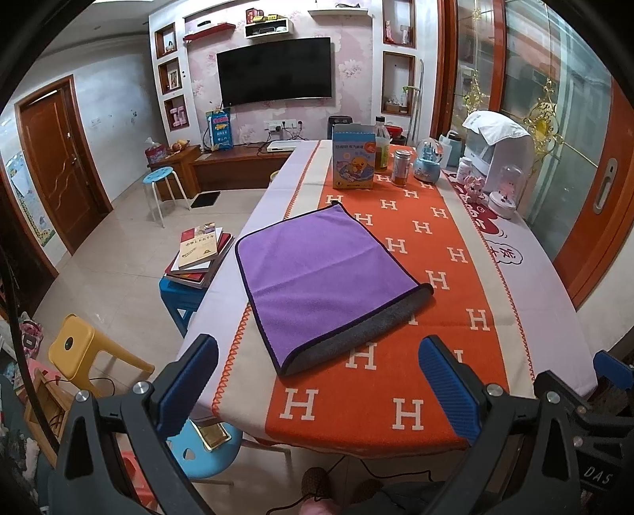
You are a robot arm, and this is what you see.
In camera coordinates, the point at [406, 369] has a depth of 32 centimeters.
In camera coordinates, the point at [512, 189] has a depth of 56 centimeters.
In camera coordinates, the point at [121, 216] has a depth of 221 centimeters.
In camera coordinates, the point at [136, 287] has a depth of 144 centimeters.
